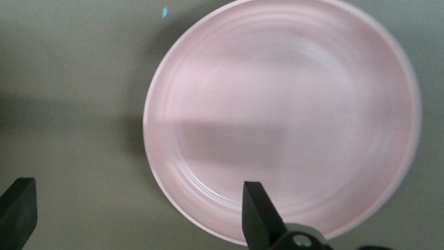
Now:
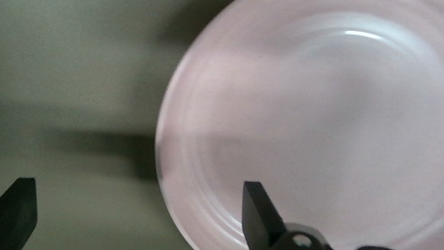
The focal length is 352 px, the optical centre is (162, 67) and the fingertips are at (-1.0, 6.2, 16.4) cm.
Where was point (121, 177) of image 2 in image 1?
[121, 154]
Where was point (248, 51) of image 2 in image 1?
[206, 60]
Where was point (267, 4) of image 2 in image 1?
[216, 27]
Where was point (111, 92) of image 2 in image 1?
[112, 93]
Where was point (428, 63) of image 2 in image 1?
[335, 67]
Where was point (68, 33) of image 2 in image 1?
[82, 52]
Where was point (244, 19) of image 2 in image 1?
[201, 38]
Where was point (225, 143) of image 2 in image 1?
[195, 128]
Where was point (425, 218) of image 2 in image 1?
[346, 181]
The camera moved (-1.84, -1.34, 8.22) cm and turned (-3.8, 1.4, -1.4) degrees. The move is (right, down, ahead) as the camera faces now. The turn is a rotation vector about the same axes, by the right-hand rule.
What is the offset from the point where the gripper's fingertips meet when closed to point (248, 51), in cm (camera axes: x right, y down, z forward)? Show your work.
Same point in image 1: (206, 60)
Lens distortion: small
Without the rotation = (206, 60) rotated by (3.8, -1.4, 1.4) degrees = (198, 38)
Disparity in x = 198 − 248 = -50 px
Pixels from centre = 198 − 162 = 36 px
Depth = (focal length × move right − pixels from centre × move ahead) ÷ disparity = (352 × (-1.84) − 36 × 8.22) ÷ (-50) = (-647.68 − 295.92) ÷ (-50) = -943.6 ÷ (-50) = 18.9 cm
Right of the camera = (x − centre x) × depth ÷ focal length = (248 − 162) × 18.9 ÷ 352 = 4.6 cm
Down from the camera = (y − centre y) × depth ÷ focal length = (51 − 67) × 18.9 ÷ 352 = -0.9 cm
Offset = (right, down, depth) − fingertips = (4.6, -0.9, 18.9) − (-1.0, 6.2, 16.4) = (5.6, -7.1, 2.5) cm
Between the fingers? no
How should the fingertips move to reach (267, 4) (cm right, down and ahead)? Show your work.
Same point in image 1: (216, 27)
Lens distortion: small
Without the rotation = (216, 27) rotated by (3.8, -1.4, 1.4) degrees = (209, 5)
Disparity in x = 209 − 267 = -58 px
Pixels from centre = 209 − 162 = 47 px
Depth = (focal length × move right − pixels from centre × move ahead) ÷ disparity = (352 × (-1.84) − 47 × 8.22) ÷ (-58) = (-647.68 − 386.34) ÷ (-58) = -1034.02 ÷ (-58) = 17.8 cm
Right of the camera = (x − centre x) × depth ÷ focal length = (267 − 162) × 17.8 ÷ 352 = 5.3 cm
Down from the camera = (y − centre y) × depth ÷ focal length = (4 − 67) × 17.8 ÷ 352 = -3.2 cm
Offset = (right, down, depth) − fingertips = (5.3, -3.2, 17.8) − (-1.0, 6.2, 16.4) = (6.3, -9.4, 1.4) cm
Between the fingers? no
